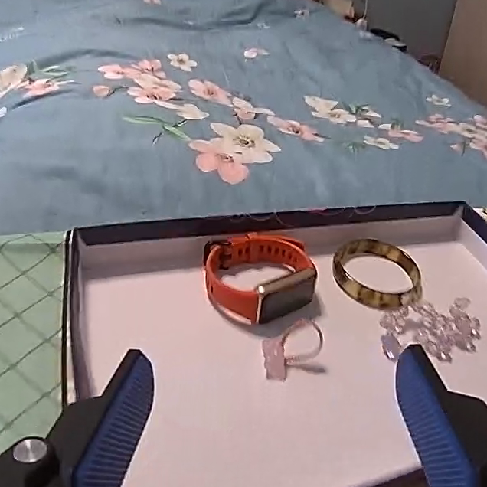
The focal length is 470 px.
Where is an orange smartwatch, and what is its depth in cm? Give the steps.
Pixel: (292, 291)
Edges: (206, 288), (314, 267)
Apparent span = sqrt((314 - 206)^2 + (288 - 267)^2) = 110 px
Real span ≈ 6.4 cm
Depth = focal length * real span / apparent span = 470 * 6.4 / 110 = 27.3 cm
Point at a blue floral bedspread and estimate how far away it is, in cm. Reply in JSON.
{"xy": [109, 94], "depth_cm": 60.9}
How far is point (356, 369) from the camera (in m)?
0.25
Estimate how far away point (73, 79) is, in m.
0.65
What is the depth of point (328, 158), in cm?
62.9
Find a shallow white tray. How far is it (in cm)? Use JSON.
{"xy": [237, 447], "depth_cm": 19.9}
